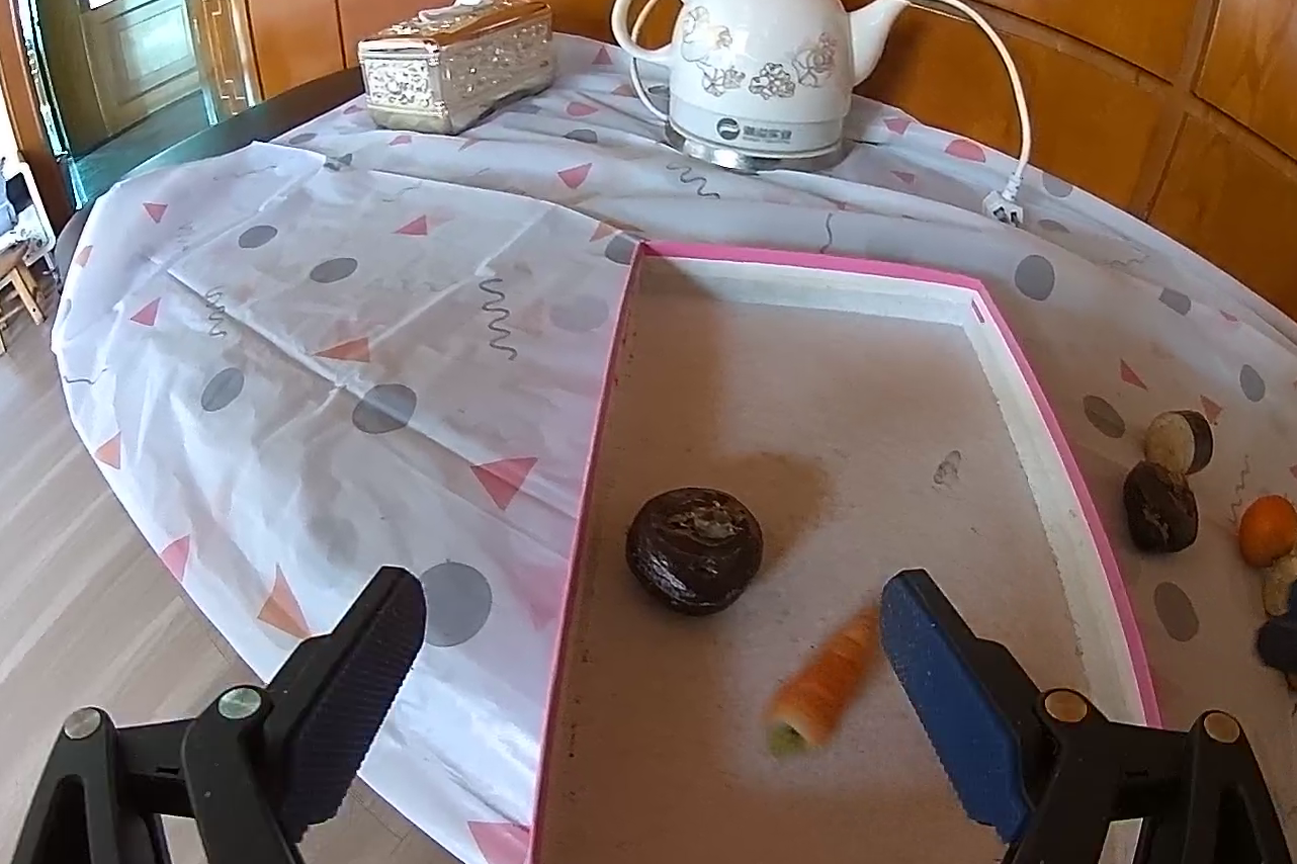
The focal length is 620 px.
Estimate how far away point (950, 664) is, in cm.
7.9
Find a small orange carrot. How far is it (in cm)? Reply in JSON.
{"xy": [804, 713], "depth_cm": 16.3}
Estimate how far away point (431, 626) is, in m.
0.187
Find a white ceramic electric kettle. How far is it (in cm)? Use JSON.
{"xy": [765, 56], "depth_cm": 38.7}
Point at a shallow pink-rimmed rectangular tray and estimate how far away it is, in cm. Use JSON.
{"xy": [866, 403], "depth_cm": 26.4}
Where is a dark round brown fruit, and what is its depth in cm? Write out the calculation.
Location: (692, 540)
Edge pixels: (644, 504), (743, 587)
Apparent span = √((743 − 644)² + (587 − 504)²) = 129 px
Actual span ≈ 4.0 cm
Distance = focal length × actual span / apparent span = 620 × 4.0 / 129 = 19.2 cm
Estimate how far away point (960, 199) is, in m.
0.435
